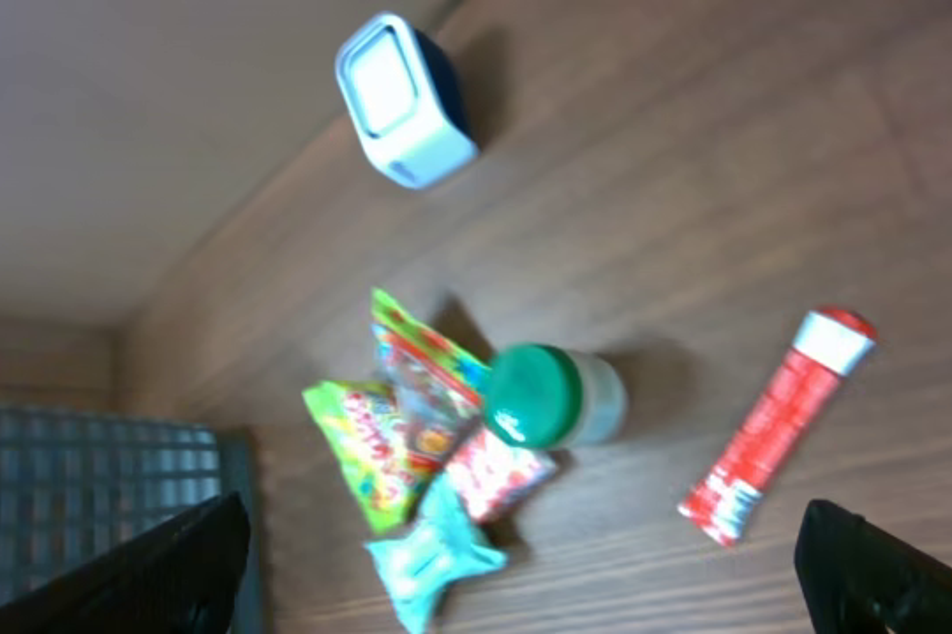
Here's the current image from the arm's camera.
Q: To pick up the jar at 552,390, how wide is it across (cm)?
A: ~5.9 centimetres
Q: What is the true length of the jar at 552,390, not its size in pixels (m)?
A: ~0.097 metres
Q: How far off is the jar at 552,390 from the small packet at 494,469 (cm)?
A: ~11.4 centimetres
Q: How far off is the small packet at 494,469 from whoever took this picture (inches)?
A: ~16.6 inches
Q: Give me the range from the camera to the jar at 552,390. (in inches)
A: ~13.4 inches
